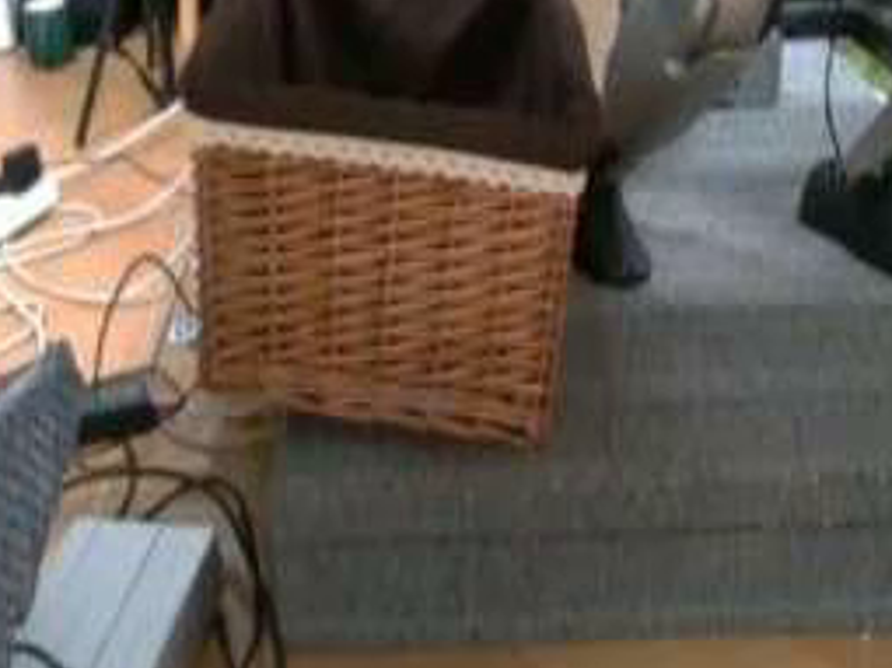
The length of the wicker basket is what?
Around 29.2 cm, longest side.

